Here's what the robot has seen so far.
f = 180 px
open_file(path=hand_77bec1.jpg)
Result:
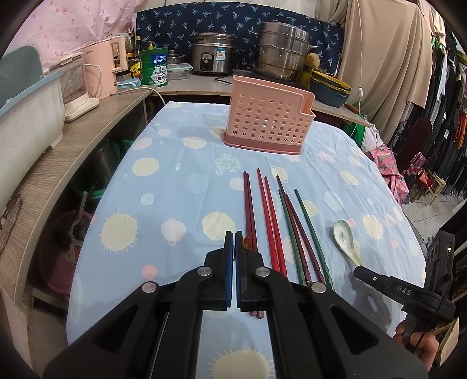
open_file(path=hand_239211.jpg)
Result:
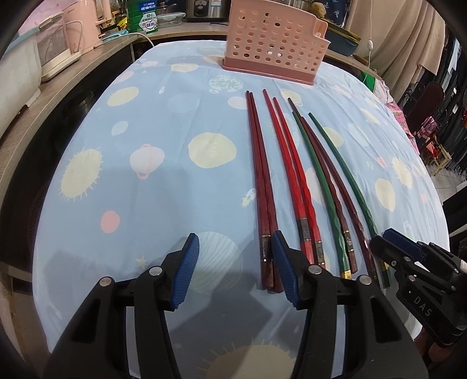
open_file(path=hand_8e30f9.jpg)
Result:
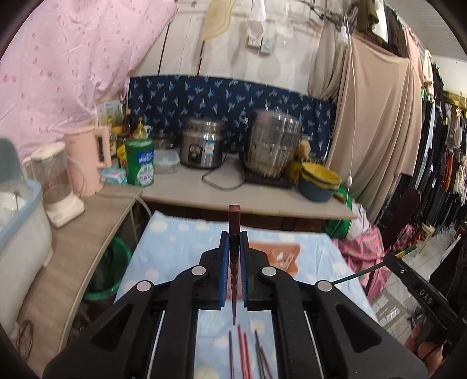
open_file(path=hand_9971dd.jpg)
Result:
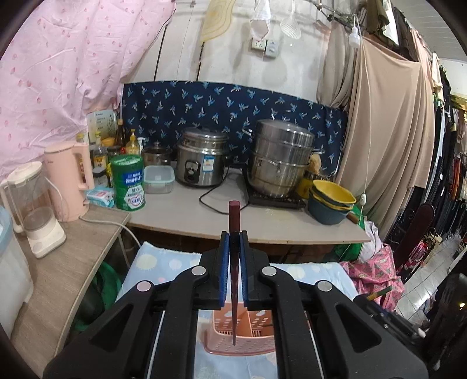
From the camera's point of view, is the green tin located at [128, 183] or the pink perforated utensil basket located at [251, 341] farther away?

That's the green tin.

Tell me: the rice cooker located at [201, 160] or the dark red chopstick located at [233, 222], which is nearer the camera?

Going with the dark red chopstick.

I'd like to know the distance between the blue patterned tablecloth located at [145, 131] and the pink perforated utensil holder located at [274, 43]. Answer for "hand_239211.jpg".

That's roughly 0.244 metres.

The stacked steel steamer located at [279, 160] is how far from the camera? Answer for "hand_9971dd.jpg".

I'd say 0.702 metres.

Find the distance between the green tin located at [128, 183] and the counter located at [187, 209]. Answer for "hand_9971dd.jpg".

They're about 0.243 metres apart.

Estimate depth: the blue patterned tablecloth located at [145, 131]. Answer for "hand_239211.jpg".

Estimated at 0.170 metres.

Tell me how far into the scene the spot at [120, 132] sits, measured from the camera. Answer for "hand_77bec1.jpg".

Estimated at 0.630 metres.

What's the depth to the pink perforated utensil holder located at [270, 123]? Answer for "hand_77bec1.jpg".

0.339 metres.

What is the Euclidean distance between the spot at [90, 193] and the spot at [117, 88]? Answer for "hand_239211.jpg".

My estimate is 0.200 metres.

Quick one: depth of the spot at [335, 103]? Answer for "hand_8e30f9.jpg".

About 1.030 metres from the camera.

